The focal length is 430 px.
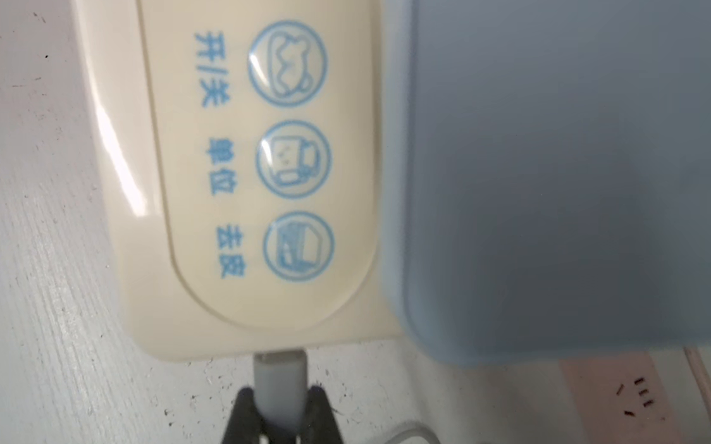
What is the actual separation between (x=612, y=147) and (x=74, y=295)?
27.5 cm

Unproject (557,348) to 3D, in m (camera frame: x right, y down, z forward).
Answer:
(0.032, 0.018, 0.080)

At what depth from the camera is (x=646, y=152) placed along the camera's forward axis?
0.073m

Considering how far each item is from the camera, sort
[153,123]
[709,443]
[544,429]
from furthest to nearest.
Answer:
[709,443] → [544,429] → [153,123]

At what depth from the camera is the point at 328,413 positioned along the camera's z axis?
0.088 m

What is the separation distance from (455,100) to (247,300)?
0.047m

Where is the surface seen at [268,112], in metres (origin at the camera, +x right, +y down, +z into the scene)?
(-0.015, -0.017, 0.069)

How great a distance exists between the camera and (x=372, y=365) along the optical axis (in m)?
0.294

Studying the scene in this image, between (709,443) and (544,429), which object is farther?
(709,443)

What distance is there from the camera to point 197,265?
0.239 ft

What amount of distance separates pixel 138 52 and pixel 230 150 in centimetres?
2.1

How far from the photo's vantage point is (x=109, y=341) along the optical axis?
24.7 centimetres

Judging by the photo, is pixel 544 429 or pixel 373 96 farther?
pixel 544 429

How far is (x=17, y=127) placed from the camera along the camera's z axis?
0.763ft

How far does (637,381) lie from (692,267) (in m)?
0.276

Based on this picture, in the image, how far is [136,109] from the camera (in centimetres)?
6.4

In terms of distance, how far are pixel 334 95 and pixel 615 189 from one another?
0.148 feet

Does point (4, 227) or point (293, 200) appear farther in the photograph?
point (4, 227)

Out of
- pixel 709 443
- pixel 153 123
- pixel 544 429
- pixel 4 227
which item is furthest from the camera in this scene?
pixel 709 443

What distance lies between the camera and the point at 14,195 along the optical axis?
232 mm

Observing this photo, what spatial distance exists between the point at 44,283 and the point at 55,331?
0.027 m

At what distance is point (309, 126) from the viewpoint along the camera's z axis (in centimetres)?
7.1

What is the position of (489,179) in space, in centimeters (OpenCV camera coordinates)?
(2.0, -0.7, 7.1)
